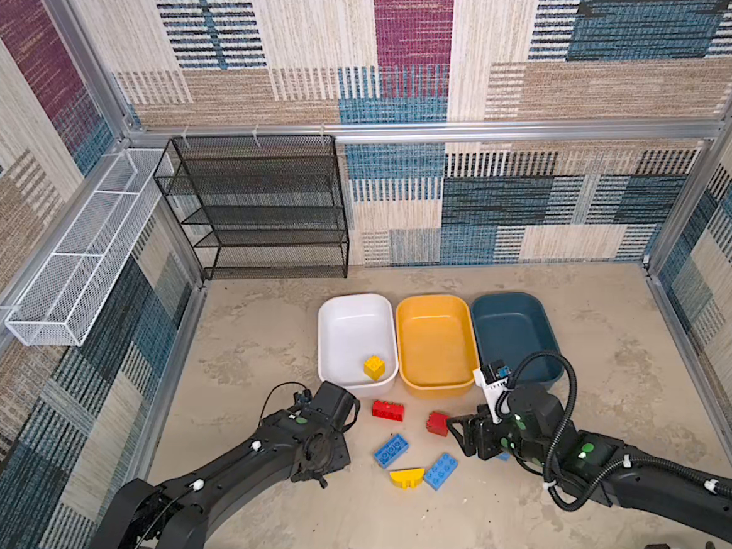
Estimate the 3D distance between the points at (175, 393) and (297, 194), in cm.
51.4
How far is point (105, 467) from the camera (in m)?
0.88
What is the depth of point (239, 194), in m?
1.10
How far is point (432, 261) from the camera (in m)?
1.26
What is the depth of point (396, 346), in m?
1.00
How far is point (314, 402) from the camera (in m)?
0.71
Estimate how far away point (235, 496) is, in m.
0.50
